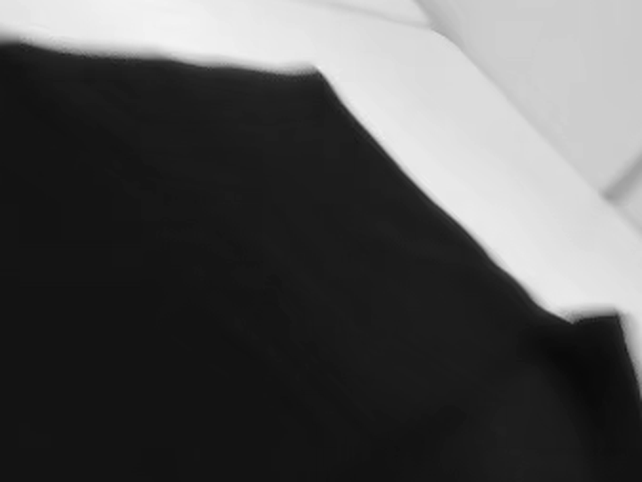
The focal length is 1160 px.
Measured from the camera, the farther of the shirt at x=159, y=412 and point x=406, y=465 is point x=406, y=465.
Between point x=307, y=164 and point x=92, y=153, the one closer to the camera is point x=92, y=153.
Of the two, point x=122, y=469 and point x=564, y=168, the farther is point x=564, y=168.
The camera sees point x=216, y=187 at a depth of 19 inches.
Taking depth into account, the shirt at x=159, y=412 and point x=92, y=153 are 5 inches apart.
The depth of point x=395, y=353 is 18 inches.
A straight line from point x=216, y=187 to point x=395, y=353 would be 4 inches long.
